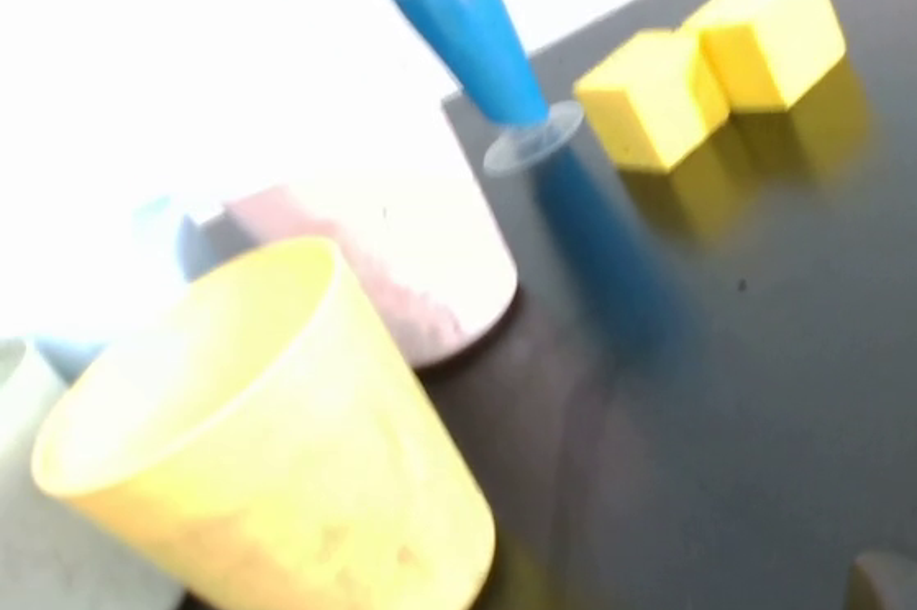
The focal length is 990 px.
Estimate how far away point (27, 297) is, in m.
0.30
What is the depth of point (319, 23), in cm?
28.0
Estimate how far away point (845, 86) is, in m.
0.35
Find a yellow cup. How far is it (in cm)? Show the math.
Position in the image: (256, 441)
Opposite edges: (155, 560), (425, 398)
Size in pixels = √((425 − 155)² + (560 − 398)²) = 315 px
Actual size ≈ 6.6 cm
Distance = focal length × actual size / size in pixels = 990 × 6.6 / 315 = 20.7 cm
